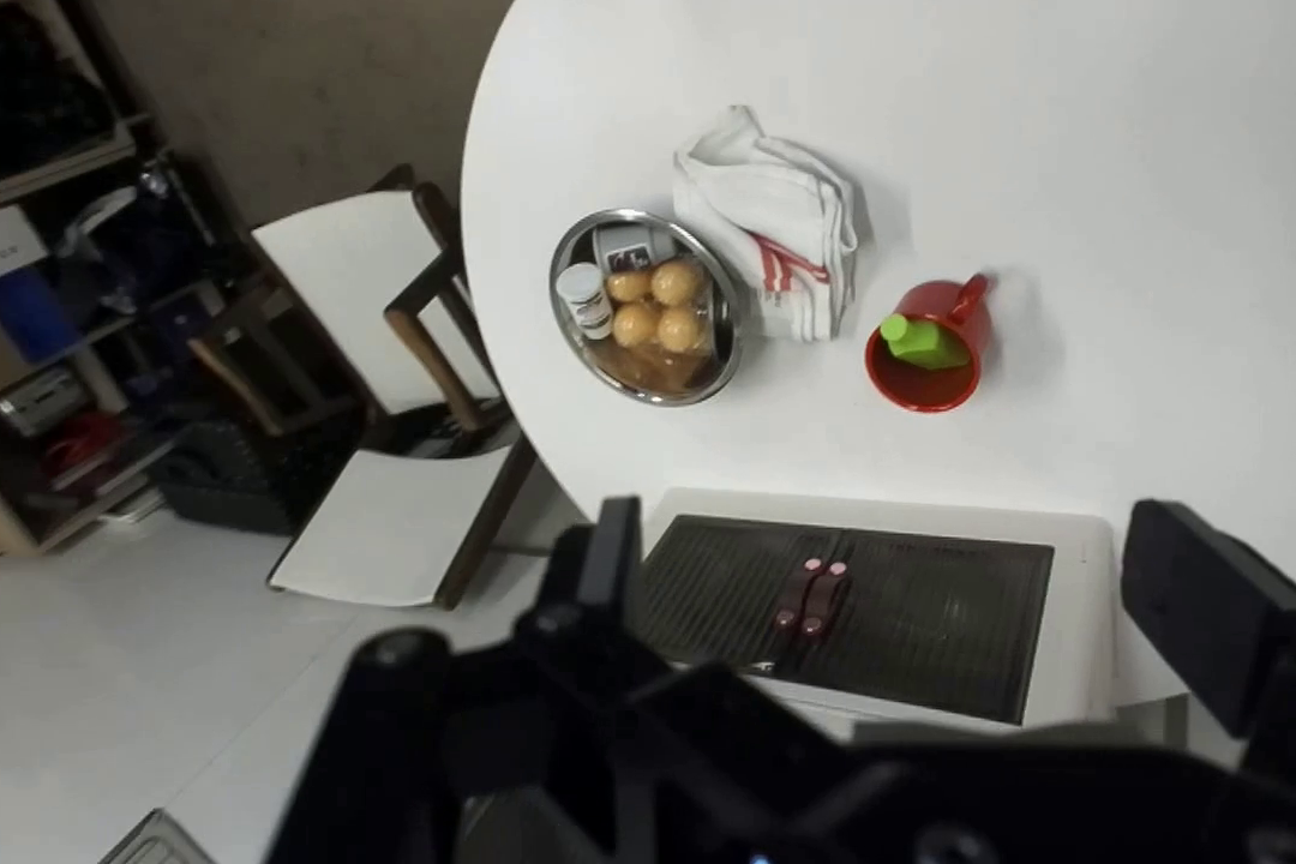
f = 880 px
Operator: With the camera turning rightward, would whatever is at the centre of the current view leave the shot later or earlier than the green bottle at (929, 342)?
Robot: earlier
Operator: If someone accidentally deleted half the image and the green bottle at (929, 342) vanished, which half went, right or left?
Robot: right
